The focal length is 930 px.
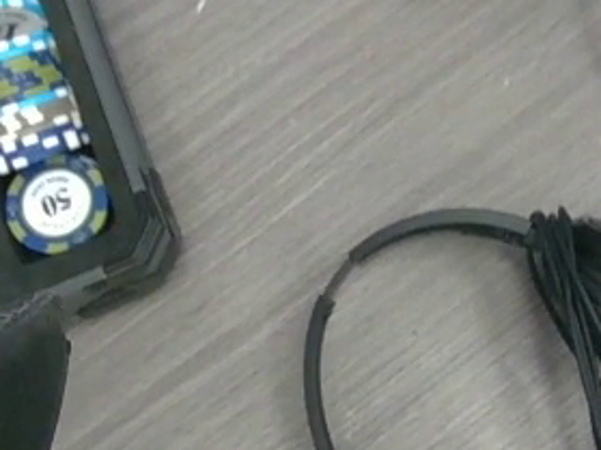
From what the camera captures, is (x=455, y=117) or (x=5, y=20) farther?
(x=455, y=117)

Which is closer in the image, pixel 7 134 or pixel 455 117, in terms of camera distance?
pixel 7 134

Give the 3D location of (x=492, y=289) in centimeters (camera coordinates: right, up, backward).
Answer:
(8.1, -2.7, -38.7)

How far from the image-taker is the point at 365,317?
390mm

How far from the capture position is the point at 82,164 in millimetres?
370

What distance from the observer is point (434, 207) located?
0.399 meters

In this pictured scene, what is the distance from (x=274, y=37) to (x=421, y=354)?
0.159 meters

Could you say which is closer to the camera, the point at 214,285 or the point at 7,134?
the point at 7,134

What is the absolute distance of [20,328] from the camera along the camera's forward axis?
0.429 feet

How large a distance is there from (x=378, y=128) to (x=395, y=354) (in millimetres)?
100

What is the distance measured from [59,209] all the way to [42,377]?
0.771 ft

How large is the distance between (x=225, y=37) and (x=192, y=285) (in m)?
0.117

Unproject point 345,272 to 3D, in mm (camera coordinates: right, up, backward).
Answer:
(18, -19, -367)

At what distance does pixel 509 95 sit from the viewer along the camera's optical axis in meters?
0.409

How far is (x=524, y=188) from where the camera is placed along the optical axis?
0.397 meters

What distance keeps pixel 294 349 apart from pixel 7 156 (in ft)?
0.451

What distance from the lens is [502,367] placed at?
0.378 meters

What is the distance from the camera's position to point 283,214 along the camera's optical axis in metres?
0.407

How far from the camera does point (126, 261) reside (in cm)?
35.4

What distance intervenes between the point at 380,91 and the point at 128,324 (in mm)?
150

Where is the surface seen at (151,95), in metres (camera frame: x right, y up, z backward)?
(-0.067, 0.059, -0.429)
